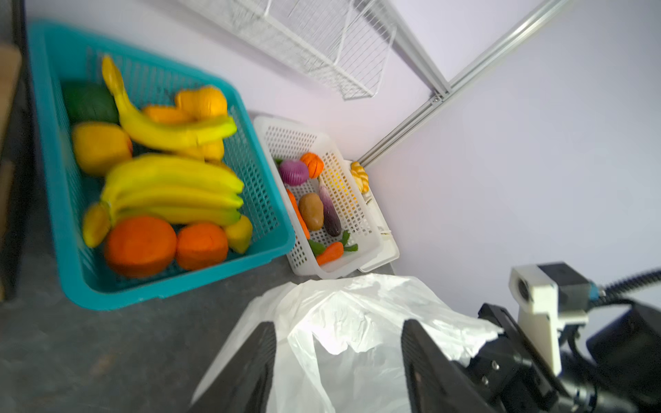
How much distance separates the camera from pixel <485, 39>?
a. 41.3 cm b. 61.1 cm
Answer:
b
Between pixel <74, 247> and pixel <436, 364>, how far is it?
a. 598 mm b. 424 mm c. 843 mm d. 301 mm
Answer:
d
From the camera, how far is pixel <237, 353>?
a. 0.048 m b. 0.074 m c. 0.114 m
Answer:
b
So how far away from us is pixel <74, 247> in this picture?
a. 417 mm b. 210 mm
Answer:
b
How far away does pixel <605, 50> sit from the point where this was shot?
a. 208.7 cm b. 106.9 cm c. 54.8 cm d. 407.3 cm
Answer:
c
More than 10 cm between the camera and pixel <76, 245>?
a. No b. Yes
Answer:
b
